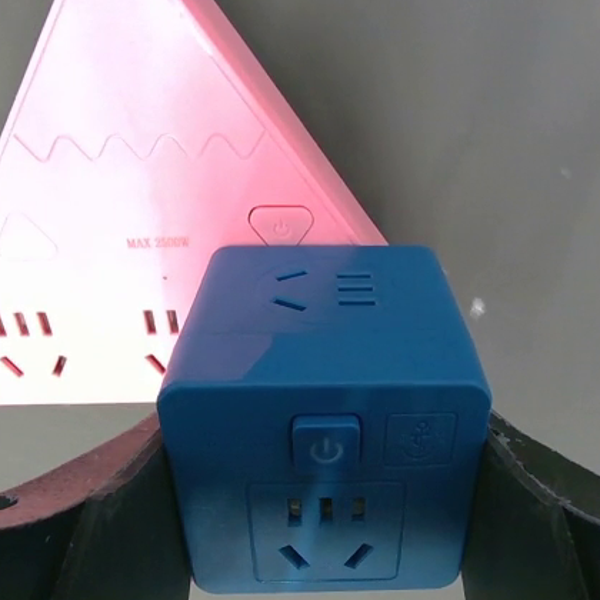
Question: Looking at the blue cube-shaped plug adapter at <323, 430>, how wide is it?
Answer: The width of the blue cube-shaped plug adapter at <323, 430> is 57 mm.

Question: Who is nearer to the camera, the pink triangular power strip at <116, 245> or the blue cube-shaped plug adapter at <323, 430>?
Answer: Of the pink triangular power strip at <116, 245> and the blue cube-shaped plug adapter at <323, 430>, the one in front from the camera's view is the blue cube-shaped plug adapter.

